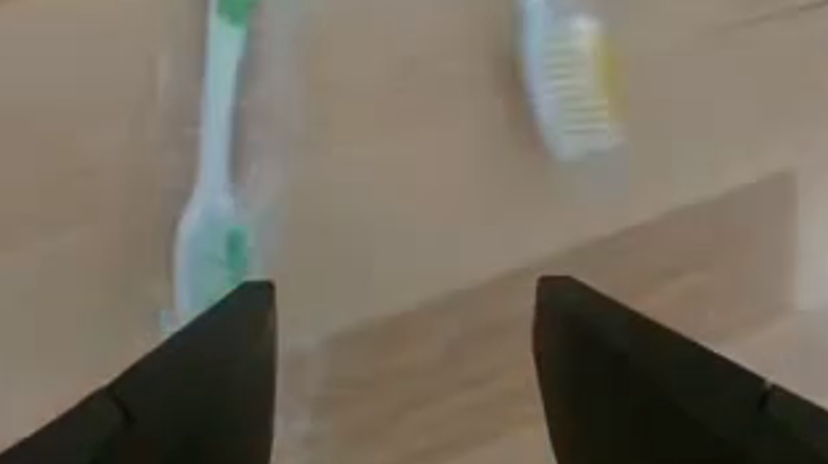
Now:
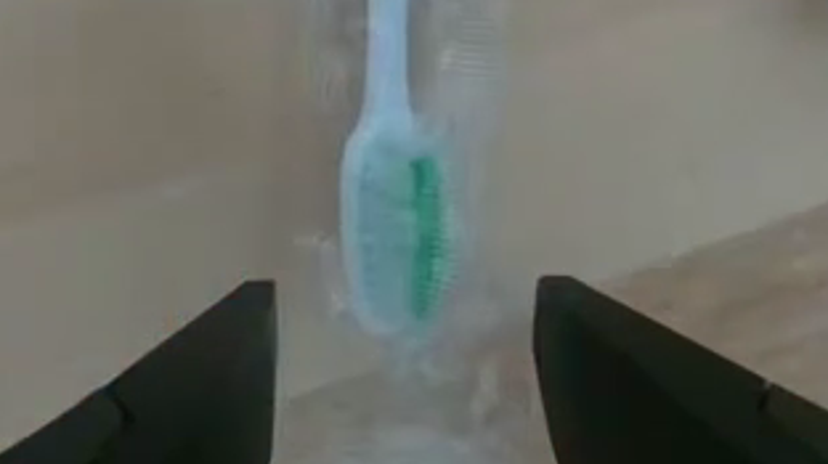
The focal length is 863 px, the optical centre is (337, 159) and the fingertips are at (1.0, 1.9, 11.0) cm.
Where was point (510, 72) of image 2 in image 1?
[298, 169]
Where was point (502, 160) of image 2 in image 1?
[294, 233]
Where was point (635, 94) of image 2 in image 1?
[389, 187]
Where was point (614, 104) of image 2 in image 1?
[374, 194]
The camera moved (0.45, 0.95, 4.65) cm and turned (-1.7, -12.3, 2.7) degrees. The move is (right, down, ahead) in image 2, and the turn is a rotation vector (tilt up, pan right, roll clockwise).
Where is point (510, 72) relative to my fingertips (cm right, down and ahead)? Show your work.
Same point in image 1: (298, 169)
Lens distortion: small
Without the rotation = (298, 169) rotated by (1.7, 12.3, -2.7) degrees = (485, 141)
Shift in y = 141 - 72 = 69 px
Pixels from centre = 141 - 159 = -18 px
Depth = (focal length * move down - pixels from centre * move ahead) / shift = (863 * 0.95 - (-18) * 4.65) / 69 = (819.85 - (-83.7)) / 69 = 903.55 / 69 = 13.1 cm
Right of the camera = (x - centre x) * depth / focal length = (510 - 337) * 13.1 / 863 = 2.6 cm
Down from the camera = (y - centre y) * depth / focal length = (72 - 159) * 13.1 / 863 = -1.3 cm
Offset = (right, down, depth) - fingertips = (2.6, -1.3, 13.1) - (1.0, 1.9, 11.0) = (1.6, -3.2, 2.1) cm
Between the fingers? no
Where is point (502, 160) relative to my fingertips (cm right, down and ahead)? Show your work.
Same point in image 1: (294, 233)
Lens distortion: small
Without the rotation = (294, 233) rotated by (1.7, 12.3, -2.7) degrees = (483, 206)
Shift in y = 206 - 160 = 46 px
Pixels from centre = 206 - 159 = 47 px
Depth = (focal length * move down - pixels from centre * move ahead) / shift = (863 * 0.95 - 47 * 4.65) / 46 = (819.85 - 218.55) / 46 = 601.3 / 46 = 13.1 cm
Right of the camera = (x - centre x) * depth / focal length = (502 - 337) * 13.1 / 863 = 2.5 cm
Down from the camera = (y - centre y) * depth / focal length = (160 - 159) * 13.1 / 863 = 0.0 cm
Offset = (right, down, depth) - fingertips = (2.5, 0.0, 13.1) - (1.0, 1.9, 11.0) = (1.5, -1.9, 2.1) cm
Between the fingers? no
